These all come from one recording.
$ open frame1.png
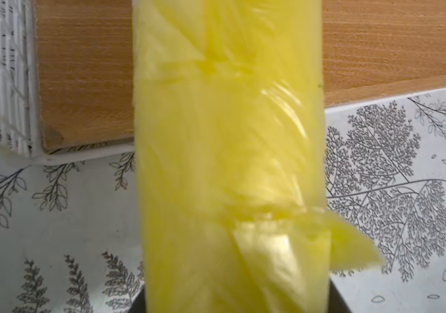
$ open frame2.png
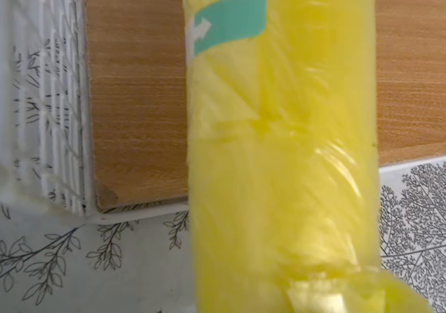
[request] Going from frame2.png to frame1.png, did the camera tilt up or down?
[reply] down
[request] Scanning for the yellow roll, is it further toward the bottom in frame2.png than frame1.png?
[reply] yes
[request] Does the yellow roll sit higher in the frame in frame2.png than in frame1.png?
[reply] no
